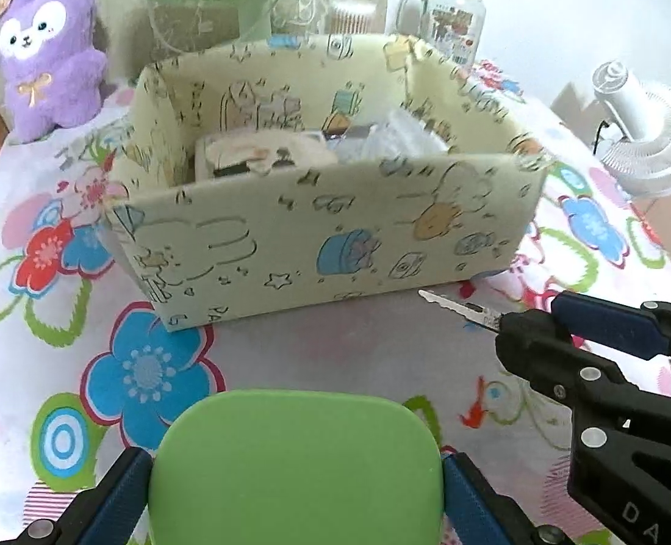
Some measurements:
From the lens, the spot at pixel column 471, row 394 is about 0.188m away.
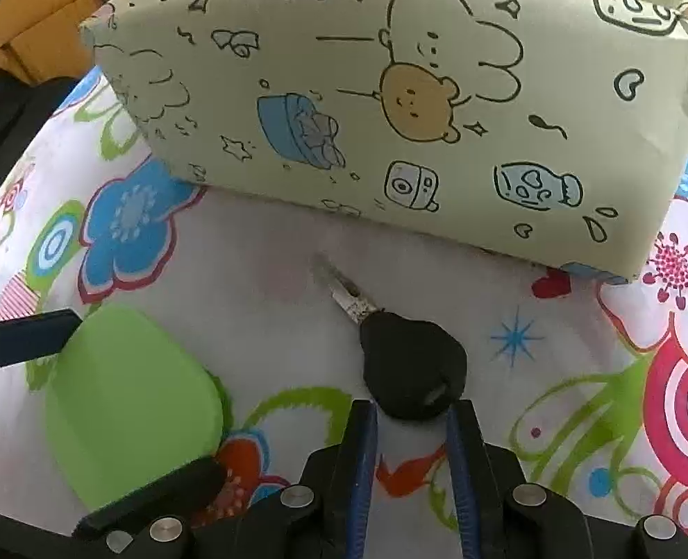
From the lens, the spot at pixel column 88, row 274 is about 0.190m away.
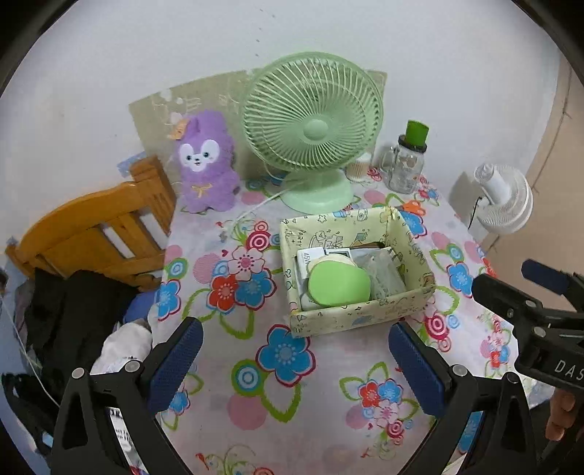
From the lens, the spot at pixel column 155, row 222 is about 0.573m away.
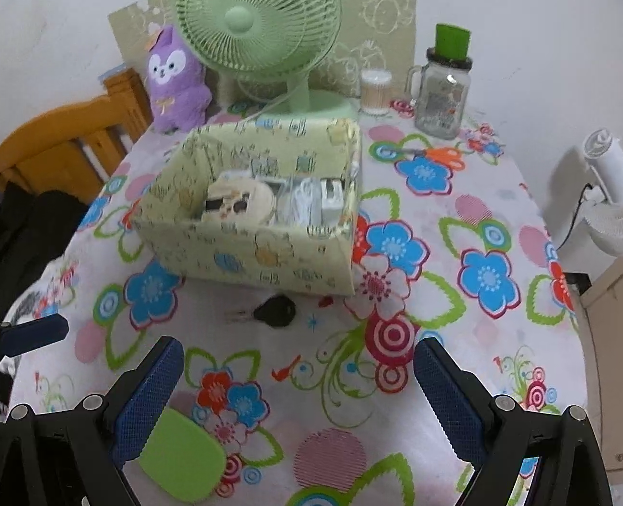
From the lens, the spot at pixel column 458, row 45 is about 0.299m away.
